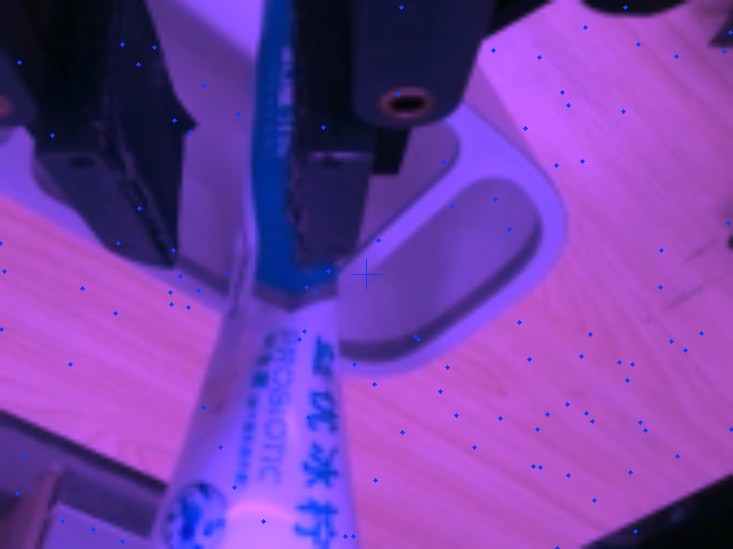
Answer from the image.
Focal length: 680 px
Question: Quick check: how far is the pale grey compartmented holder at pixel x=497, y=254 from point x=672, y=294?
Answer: 192 mm

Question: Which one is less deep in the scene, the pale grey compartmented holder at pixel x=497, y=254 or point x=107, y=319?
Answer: the pale grey compartmented holder at pixel x=497, y=254

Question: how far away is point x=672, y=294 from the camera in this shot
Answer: 335 mm

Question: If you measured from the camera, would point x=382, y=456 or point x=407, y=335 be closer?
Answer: point x=407, y=335

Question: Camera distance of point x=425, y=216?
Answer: 156 mm

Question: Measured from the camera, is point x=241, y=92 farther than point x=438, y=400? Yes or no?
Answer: no

